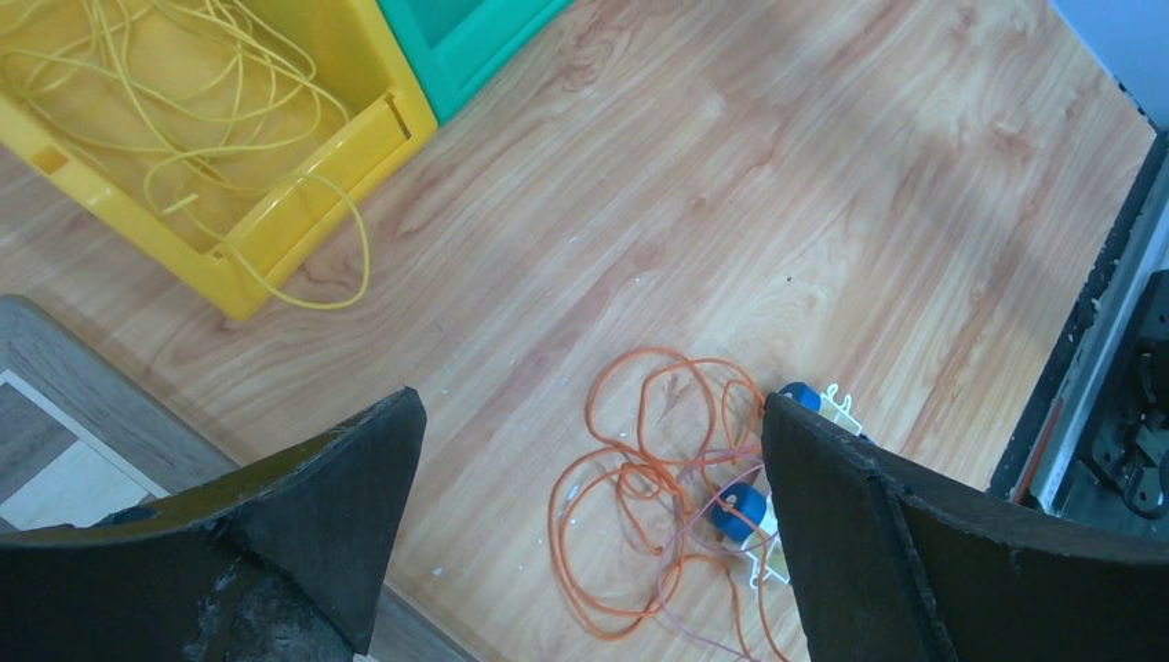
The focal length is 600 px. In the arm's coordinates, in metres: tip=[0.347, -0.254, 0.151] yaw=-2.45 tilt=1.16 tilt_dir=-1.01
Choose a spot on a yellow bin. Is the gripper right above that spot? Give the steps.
Yellow bin: pixel (66, 116)
Spot straight below the gripper: (500, 443)
Error right in the image ≈ -0.186 m
Error up in the image ≈ 0.125 m
Image right, in the arm's axes = (cos(yaw), sin(yaw)) = (cos(-2.45), sin(-2.45)) = (-0.770, -0.638)
Image up, in the arm's axes = (-sin(yaw), cos(yaw)) = (0.638, -0.770)
Move = error right × image right + error up × image up = -0.186 × (-0.770, -0.638) + 0.125 × (0.638, -0.770) = (0.223, 0.022) m
New position = tip + move = (0.347, -0.254) + (0.223, 0.022) = (0.570, -0.232) m
Length of the move = √(0.223² + 0.022²) = 0.224 m
Lined up (within 0.02 m)? 0.224 ≥ 0.02, so no
